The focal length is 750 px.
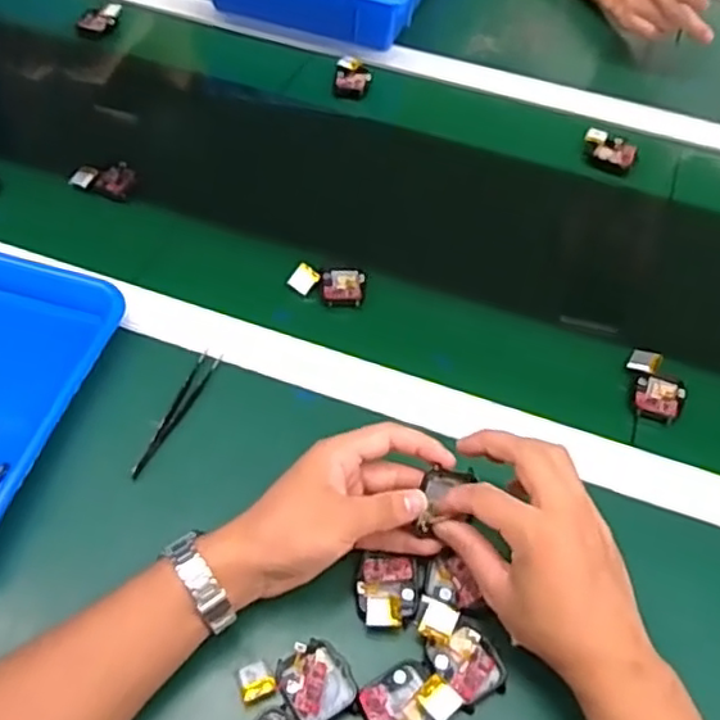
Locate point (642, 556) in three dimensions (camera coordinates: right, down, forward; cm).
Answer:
(19.4, 13.5, 51.6)

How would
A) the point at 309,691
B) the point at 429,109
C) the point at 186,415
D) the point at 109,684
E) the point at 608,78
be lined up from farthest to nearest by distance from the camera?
the point at 608,78 > the point at 429,109 > the point at 186,415 > the point at 309,691 > the point at 109,684

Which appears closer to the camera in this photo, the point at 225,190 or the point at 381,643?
the point at 381,643

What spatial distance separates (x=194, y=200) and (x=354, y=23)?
0.679m

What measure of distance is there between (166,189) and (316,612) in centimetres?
112.7

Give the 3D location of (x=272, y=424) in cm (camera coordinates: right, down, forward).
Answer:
(-6.4, 4.7, 54.1)

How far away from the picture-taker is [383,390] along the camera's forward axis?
0.581 metres

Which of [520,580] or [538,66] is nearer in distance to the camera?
[520,580]

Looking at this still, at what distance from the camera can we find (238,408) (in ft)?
1.779

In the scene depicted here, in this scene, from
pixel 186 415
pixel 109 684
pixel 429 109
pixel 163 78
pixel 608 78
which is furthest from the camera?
pixel 163 78

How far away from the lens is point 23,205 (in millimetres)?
662

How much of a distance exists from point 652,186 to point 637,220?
1.698ft

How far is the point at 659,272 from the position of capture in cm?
122.1

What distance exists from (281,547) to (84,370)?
0.683 feet

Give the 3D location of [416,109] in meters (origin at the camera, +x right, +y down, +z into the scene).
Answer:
(0.060, -0.266, 0.805)

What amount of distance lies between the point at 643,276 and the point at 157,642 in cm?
105.5

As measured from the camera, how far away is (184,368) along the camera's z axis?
21.51 inches

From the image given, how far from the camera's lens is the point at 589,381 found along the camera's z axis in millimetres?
580

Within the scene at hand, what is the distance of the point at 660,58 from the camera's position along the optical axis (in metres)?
1.032

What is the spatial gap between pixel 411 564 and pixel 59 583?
220mm

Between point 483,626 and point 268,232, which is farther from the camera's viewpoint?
point 268,232

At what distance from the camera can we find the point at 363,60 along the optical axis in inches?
31.91

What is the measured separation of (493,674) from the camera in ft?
1.418
